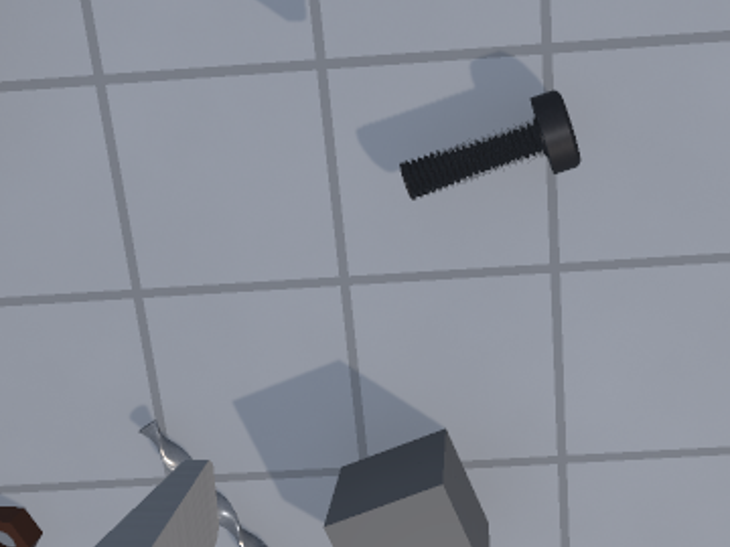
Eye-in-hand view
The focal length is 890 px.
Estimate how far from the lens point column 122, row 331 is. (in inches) 9.6 in
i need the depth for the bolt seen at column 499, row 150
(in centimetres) 20.8 cm
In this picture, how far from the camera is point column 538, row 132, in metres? 0.205 m
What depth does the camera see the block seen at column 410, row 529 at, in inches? 8.5 in
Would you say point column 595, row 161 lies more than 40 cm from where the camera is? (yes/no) No
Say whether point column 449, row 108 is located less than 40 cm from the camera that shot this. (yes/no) Yes
